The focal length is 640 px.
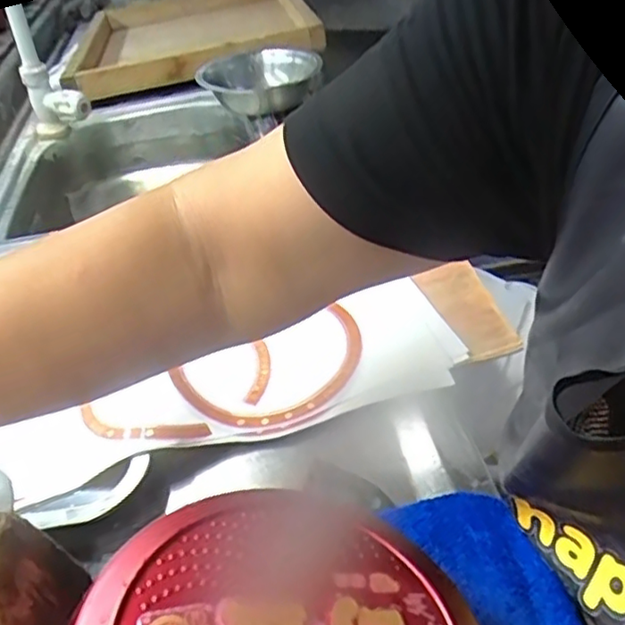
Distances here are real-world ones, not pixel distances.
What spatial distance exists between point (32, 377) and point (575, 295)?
241mm

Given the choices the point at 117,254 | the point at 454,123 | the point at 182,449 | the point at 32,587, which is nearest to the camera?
the point at 32,587

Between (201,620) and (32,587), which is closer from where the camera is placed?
(201,620)

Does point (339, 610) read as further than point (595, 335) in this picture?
No

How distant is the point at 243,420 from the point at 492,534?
19.0 cm

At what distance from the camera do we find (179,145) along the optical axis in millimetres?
966

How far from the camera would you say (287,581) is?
0.22m

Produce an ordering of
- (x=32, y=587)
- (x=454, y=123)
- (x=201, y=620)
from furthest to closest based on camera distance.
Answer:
(x=454, y=123)
(x=32, y=587)
(x=201, y=620)

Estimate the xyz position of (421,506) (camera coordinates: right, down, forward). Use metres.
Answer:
(0.051, 0.090, 0.298)

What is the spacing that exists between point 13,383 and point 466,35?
245 mm

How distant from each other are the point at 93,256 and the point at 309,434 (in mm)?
186

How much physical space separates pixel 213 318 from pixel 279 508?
116mm

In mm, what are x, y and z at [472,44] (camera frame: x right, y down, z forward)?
(58, -96, 231)

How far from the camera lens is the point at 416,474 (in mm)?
382

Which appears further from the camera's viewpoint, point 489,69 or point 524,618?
point 524,618

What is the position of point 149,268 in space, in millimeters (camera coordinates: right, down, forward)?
(-78, -21, 308)

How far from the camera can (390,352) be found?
44.0 cm

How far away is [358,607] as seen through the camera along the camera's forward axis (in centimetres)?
21.2

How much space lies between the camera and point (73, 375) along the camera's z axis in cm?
31.0

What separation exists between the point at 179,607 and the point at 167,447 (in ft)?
0.67

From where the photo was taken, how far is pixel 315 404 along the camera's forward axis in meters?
0.43

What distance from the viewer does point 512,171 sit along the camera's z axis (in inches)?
10.09

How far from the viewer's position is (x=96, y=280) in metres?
0.30
